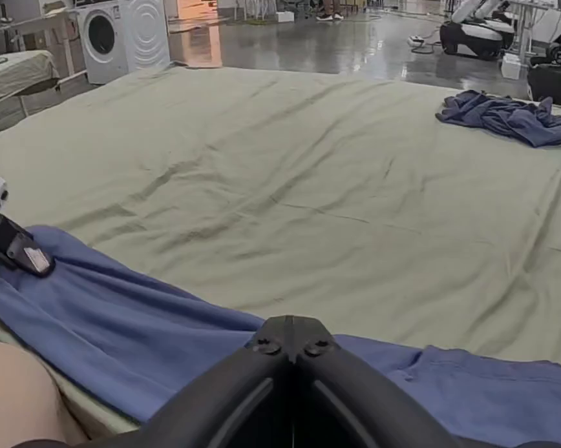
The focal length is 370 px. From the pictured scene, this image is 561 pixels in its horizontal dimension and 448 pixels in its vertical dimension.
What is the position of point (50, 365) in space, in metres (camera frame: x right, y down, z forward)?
(-0.234, 0.153, 0.318)

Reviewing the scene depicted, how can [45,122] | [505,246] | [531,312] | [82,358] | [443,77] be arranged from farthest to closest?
[443,77] → [45,122] → [505,246] → [531,312] → [82,358]

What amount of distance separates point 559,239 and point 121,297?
0.58 meters

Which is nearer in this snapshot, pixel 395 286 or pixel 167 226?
pixel 395 286

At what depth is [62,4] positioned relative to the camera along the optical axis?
5.59m

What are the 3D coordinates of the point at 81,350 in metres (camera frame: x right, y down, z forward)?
(-0.192, 0.129, 0.315)

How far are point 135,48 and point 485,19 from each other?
3.99 metres

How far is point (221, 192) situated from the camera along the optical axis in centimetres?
58.0

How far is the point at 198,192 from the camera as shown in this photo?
1.912 ft

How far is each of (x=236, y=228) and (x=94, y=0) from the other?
3.06m

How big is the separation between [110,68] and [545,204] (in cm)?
323.4

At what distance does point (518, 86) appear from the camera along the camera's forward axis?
104.11 inches

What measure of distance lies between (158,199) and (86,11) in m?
3.00

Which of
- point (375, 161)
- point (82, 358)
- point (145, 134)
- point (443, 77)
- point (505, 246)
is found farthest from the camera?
point (443, 77)

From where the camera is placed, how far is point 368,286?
1.357 feet

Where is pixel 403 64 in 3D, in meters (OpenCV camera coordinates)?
(1.224, -1.552, 3.259)

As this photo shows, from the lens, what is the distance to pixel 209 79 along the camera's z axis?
115.4 cm

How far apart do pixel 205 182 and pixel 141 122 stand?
15.19 inches

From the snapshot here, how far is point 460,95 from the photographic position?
0.84 meters

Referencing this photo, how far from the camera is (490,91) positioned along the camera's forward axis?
100.42 inches

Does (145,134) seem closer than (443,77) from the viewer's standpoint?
Yes

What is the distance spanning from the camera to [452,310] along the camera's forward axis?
0.37 m

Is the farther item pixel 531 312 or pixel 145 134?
pixel 145 134
